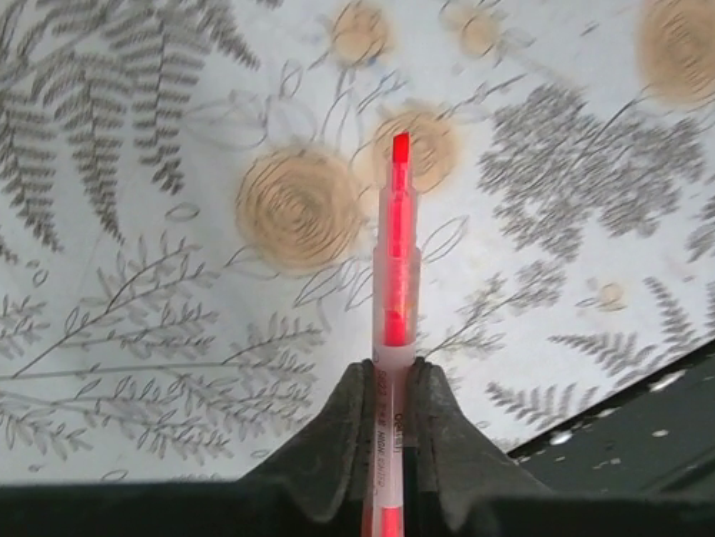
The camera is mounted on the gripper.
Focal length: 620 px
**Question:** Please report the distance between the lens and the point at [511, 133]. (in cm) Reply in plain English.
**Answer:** In camera coordinates, the point at [511, 133] has a depth of 20.6 cm.

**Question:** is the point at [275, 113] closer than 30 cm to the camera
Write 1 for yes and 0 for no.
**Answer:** 1

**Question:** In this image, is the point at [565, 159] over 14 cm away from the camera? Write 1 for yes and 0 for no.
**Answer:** 1

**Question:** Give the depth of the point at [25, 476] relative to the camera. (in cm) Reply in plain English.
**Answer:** By my estimate, the point at [25, 476] is 20.1 cm from the camera.

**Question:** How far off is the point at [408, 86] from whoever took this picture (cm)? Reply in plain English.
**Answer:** The point at [408, 86] lies at roughly 19.9 cm from the camera.

